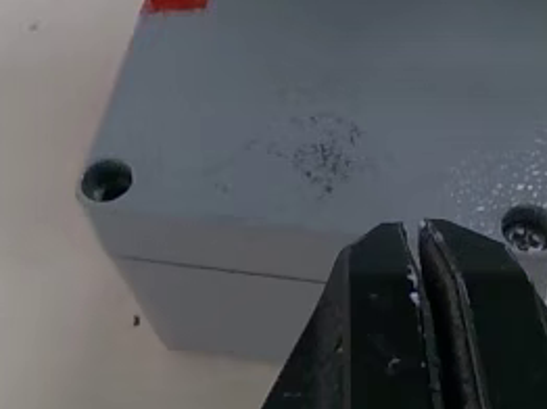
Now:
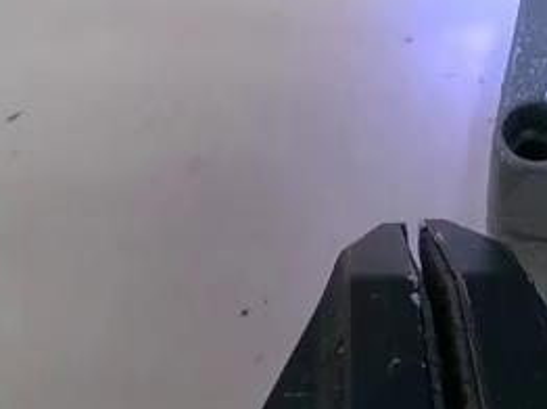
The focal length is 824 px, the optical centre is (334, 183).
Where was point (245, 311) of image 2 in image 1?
out of view
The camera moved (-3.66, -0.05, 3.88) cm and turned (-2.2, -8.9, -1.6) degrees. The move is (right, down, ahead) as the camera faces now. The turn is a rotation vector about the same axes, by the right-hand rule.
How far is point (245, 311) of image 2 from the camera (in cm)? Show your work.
Same point in image 1: out of view, so can't triangulate
Depth ~ 15.0 cm
